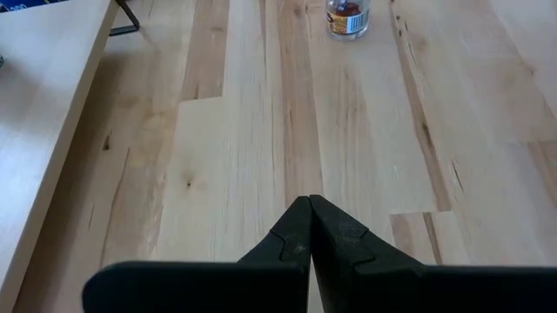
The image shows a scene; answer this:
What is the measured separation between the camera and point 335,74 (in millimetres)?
263

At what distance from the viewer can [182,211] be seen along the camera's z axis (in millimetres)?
226

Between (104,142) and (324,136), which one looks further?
(104,142)

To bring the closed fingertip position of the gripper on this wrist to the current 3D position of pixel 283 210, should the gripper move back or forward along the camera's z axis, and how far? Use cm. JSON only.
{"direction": "forward", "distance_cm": 10.4}

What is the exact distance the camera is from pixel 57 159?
22.1cm

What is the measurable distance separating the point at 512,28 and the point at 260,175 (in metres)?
0.262

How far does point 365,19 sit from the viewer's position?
0.863ft

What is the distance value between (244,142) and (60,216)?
0.568ft

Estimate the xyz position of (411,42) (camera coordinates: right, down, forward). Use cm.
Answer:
(12.4, -11.1, 26.4)

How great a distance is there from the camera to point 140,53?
1.055 feet

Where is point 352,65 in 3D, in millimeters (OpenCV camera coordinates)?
(68, -88, 263)

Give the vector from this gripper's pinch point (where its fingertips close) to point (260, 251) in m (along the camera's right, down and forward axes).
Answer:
(-0.015, 0.002, -0.046)

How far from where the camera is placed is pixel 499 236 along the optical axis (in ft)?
0.597

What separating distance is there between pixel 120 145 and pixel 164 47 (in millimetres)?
128

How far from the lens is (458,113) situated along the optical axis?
0.737ft

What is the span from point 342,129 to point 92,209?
0.734 ft

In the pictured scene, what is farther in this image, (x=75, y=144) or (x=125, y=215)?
(x=75, y=144)

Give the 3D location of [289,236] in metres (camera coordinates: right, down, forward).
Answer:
(0.002, 0.019, 0.071)

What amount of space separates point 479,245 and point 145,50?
14.37 inches

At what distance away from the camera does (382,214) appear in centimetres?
20.0

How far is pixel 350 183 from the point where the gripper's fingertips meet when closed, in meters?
0.113

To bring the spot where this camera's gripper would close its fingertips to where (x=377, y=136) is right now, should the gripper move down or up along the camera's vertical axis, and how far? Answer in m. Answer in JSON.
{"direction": "up", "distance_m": 0.038}

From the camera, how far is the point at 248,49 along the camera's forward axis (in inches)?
11.65

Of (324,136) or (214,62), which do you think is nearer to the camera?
(324,136)

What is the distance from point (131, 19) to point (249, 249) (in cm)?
30.9

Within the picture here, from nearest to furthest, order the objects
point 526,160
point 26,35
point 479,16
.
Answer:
1. point 526,160
2. point 479,16
3. point 26,35

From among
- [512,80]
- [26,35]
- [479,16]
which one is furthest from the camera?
[26,35]
